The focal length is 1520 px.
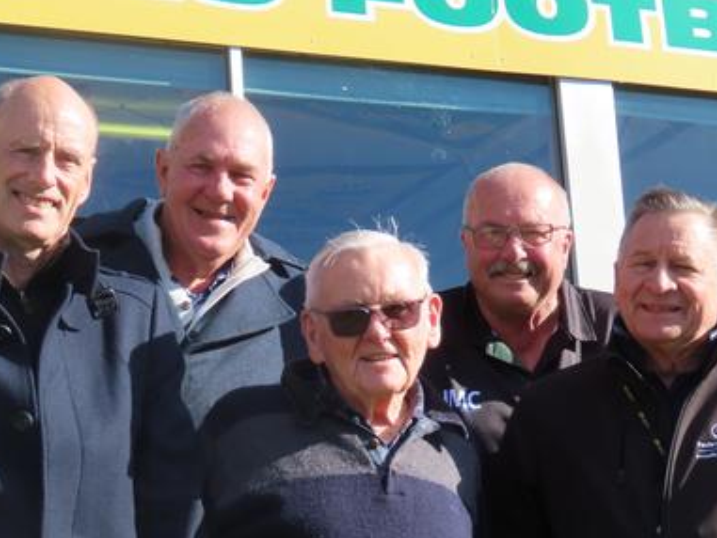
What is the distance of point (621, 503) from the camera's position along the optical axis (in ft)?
9.14

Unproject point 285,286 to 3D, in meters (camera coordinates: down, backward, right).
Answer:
(0.04, -3.25, -0.16)

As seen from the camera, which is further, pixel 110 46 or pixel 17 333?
pixel 110 46

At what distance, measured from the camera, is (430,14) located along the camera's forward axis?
236 inches

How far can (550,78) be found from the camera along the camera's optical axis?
20.4 feet

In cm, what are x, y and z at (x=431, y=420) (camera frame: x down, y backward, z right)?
(27, -272, 13)

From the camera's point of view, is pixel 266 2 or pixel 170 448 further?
pixel 266 2

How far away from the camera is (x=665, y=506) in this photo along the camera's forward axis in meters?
2.74

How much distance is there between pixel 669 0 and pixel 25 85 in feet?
14.5

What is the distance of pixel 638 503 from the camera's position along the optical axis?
2772 millimetres

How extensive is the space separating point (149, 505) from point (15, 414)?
0.27 metres

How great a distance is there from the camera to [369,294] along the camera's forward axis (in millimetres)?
2641

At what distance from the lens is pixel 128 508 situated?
7.95ft

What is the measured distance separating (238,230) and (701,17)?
385cm

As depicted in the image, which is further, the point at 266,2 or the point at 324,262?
the point at 266,2

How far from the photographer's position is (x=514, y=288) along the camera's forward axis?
333 centimetres

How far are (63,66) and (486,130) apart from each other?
172 centimetres

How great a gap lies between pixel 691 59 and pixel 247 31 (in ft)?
6.51

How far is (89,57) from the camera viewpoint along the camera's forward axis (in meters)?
5.43

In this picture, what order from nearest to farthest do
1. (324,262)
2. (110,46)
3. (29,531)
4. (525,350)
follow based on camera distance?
1. (29,531)
2. (324,262)
3. (525,350)
4. (110,46)

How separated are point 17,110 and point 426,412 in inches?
36.0

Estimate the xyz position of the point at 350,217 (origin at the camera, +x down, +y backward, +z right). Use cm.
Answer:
(-20, -580, -3)

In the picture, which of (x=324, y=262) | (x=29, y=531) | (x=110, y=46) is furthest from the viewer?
(x=110, y=46)
